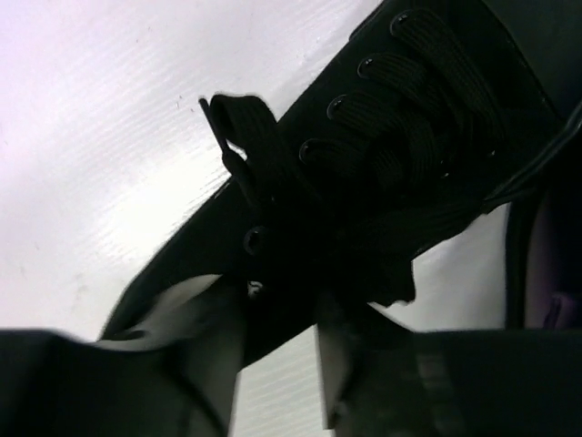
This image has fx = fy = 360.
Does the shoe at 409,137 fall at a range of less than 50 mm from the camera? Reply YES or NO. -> NO
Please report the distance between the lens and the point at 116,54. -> 167 mm
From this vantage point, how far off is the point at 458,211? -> 120 mm
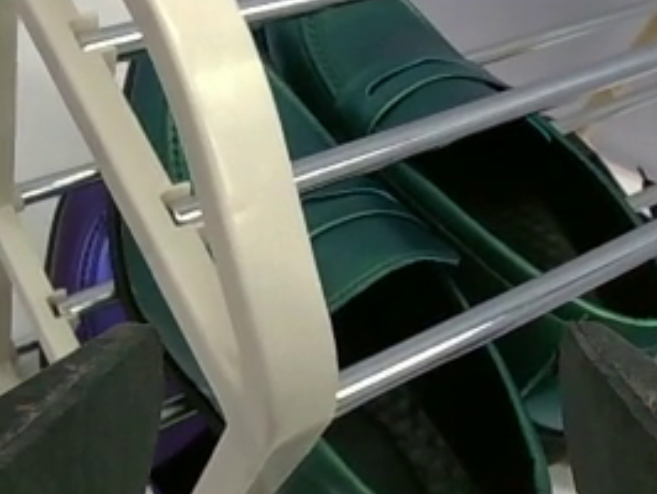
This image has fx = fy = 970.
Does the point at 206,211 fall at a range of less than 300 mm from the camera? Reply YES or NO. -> YES
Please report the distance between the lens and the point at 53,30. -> 256 mm
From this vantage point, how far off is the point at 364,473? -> 358 mm
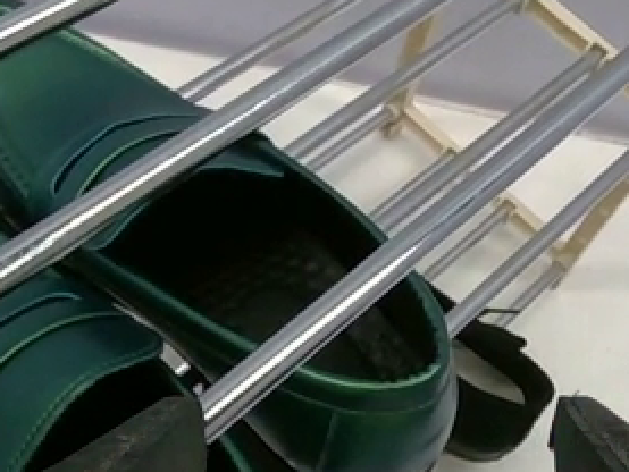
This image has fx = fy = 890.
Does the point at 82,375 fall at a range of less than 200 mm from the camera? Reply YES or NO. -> NO
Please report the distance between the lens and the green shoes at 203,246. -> 338 mm
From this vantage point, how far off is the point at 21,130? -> 359 mm
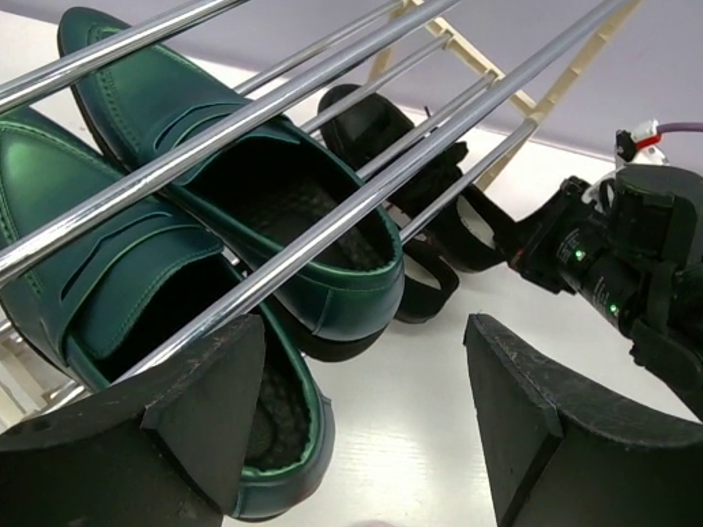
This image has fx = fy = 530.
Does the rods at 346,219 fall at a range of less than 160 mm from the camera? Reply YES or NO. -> NO
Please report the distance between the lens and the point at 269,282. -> 197 mm
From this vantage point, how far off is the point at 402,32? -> 263 mm
